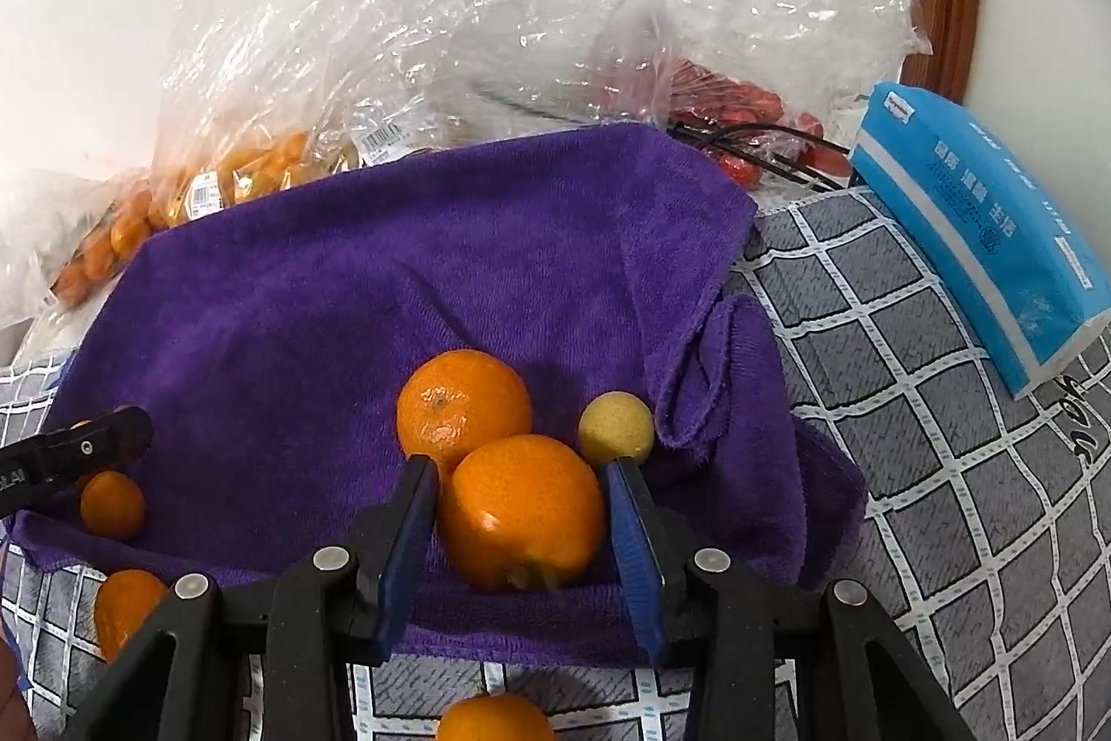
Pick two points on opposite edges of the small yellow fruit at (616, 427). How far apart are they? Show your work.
Real size ≈ 2.2 cm
Opposite edges: (577, 432), (654, 424)
Size in the image = √((654 - 577)² + (432 - 424)²) = 77 px
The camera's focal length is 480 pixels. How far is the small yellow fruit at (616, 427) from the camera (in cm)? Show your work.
Distance from the camera = focal length · real size / size in the image = 480 · 2.2 / 77 = 13.7 cm
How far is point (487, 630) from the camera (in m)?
0.093
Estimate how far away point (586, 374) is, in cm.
16.8
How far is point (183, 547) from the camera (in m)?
0.143
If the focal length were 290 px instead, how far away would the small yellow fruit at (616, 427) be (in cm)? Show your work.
Distance from the camera = focal length · real size / size in the image = 290 · 2.2 / 77 = 8.3 cm
